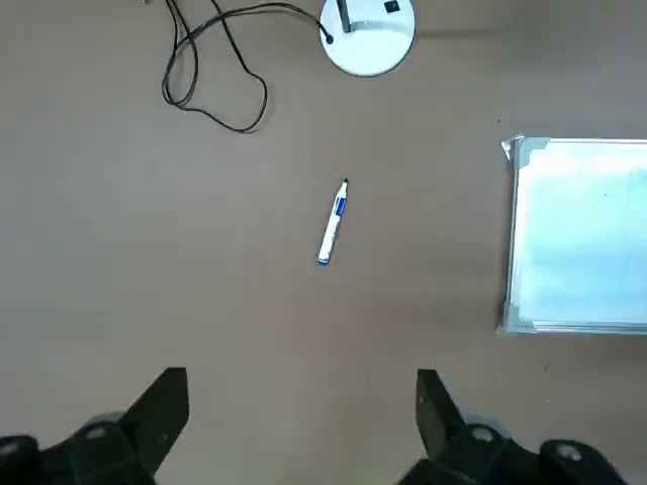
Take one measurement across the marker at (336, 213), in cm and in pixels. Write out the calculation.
Physical span ≈ 13.7 cm
Edge pixels: (321, 265), (346, 179)
Span in the image = √((346 - 321)² + (265 - 179)²) = 90 px
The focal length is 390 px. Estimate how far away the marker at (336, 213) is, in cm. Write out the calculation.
Distance = focal length · physical span / span in the image = 390 · 13.7 / 90 = 59.4 cm
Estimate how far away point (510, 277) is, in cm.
60.4
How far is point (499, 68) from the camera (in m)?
0.58
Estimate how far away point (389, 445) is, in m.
0.64
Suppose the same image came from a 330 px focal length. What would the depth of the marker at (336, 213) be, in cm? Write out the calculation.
Distance = focal length · physical span / span in the image = 330 · 13.7 / 90 = 50.2 cm
